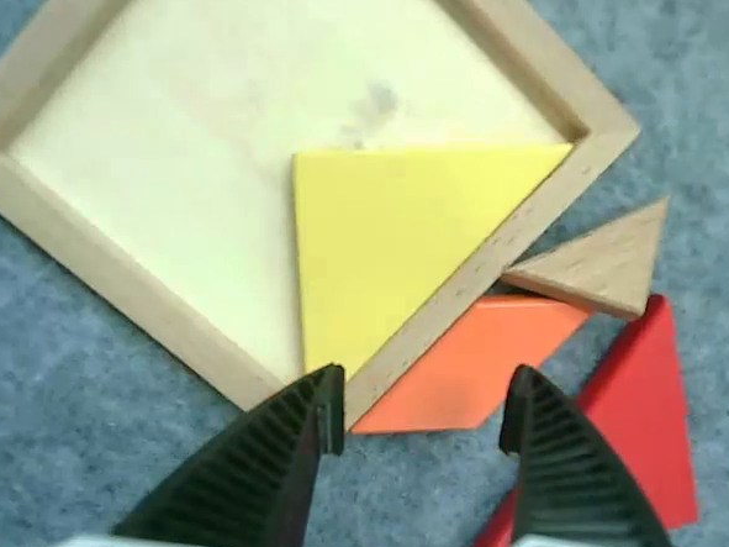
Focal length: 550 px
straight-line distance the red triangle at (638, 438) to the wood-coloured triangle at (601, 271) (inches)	1.9
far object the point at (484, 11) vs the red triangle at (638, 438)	red triangle at (638, 438)
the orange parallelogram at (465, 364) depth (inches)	5.7
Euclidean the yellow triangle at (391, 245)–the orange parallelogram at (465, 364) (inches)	1.5
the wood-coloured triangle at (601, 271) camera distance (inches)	5.4
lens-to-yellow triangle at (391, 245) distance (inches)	5.4
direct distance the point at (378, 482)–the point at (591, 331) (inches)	2.9
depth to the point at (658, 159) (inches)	5.7
